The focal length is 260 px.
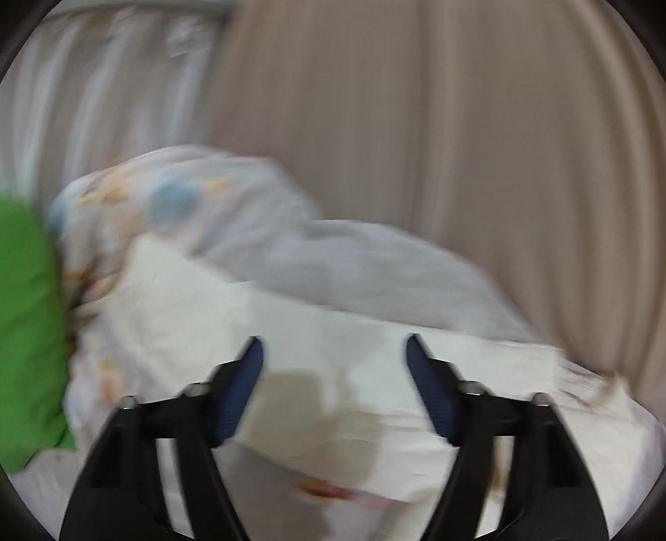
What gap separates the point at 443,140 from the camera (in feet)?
0.899

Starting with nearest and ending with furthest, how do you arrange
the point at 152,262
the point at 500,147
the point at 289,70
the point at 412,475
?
the point at 412,475
the point at 500,147
the point at 152,262
the point at 289,70

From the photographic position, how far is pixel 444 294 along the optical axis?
1.022 feet

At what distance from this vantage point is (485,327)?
0.979 ft

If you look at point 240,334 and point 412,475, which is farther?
point 240,334

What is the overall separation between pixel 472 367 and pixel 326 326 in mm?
195

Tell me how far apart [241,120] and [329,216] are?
0.780 ft

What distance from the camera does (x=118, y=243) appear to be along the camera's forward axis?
23.1cm

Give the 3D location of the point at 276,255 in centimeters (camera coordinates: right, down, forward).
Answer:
(-7.9, -2.6, 35.9)

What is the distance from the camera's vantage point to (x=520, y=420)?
56 mm

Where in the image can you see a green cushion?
(25, 333)

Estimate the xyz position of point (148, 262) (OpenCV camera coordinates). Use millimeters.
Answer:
(-234, -14, 267)

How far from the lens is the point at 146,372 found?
21.4 centimetres

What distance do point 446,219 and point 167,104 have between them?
45.6 centimetres

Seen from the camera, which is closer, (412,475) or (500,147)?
(412,475)

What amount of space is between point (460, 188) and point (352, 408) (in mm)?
300

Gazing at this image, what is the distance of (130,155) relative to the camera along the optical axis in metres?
0.259

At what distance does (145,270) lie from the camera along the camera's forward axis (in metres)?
0.265
